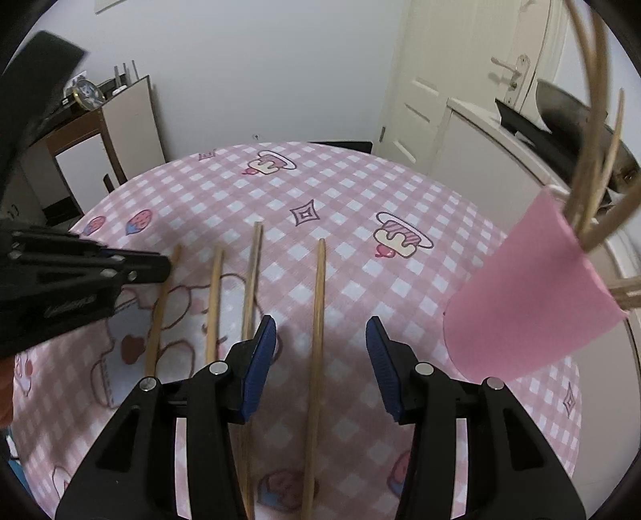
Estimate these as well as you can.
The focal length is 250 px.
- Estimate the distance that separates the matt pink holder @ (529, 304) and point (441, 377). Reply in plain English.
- About 2.2 inches.
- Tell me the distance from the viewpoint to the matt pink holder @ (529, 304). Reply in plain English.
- 3.1 inches.
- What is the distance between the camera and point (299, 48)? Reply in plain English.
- Close to 37.8 inches.
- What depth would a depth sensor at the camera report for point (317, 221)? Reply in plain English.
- Around 7.7 inches.
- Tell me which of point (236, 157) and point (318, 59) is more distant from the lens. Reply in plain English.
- Point (318, 59).
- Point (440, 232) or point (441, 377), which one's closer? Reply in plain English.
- Point (441, 377).
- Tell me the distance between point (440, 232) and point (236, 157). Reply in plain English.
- Roughly 8.9 inches in a straight line.
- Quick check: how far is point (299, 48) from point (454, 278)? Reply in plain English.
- Roughly 55.5 inches in a straight line.
